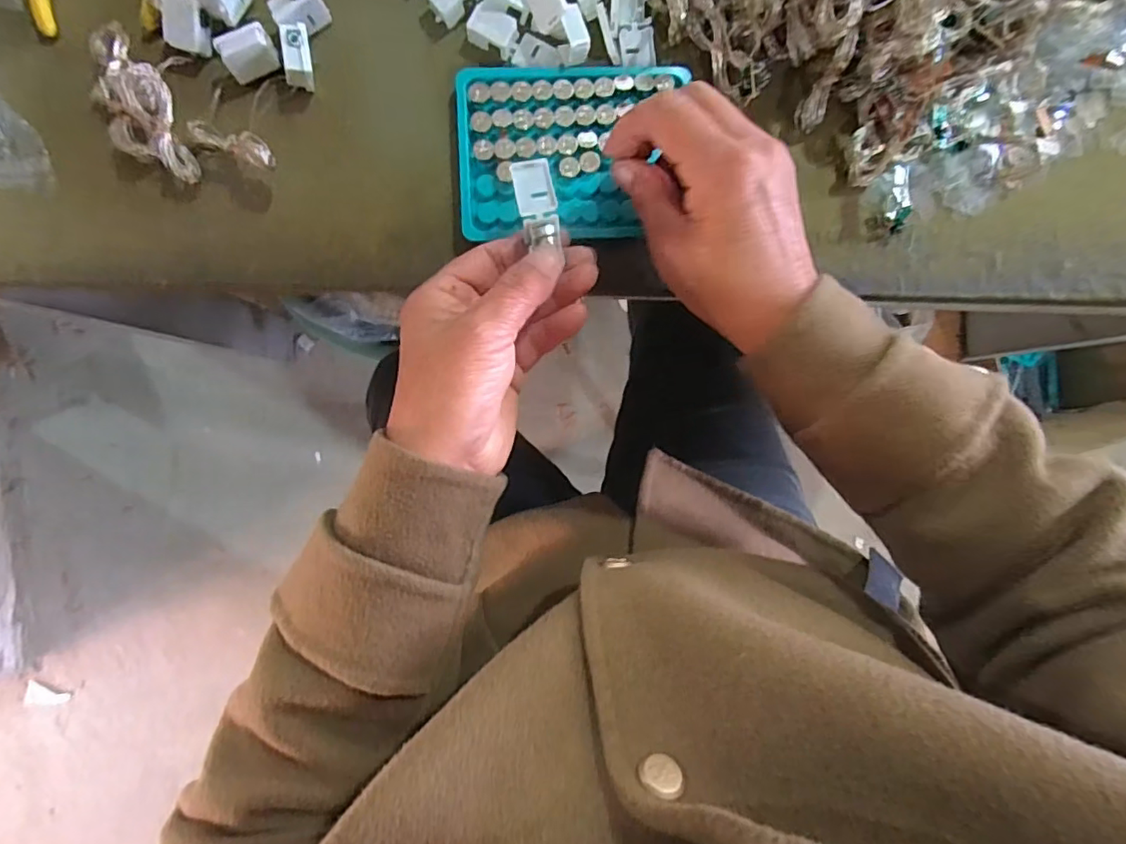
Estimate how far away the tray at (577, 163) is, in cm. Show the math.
Opposite edges: (454, 79), (691, 79)
Physical span ≈ 13.3 cm
Apparent span = 691 - 454 = 237 px
Focal length ≈ 550 px
Distance = focal length · physical span / apparent span = 550 · 13.3 / 237 = 30.9 cm
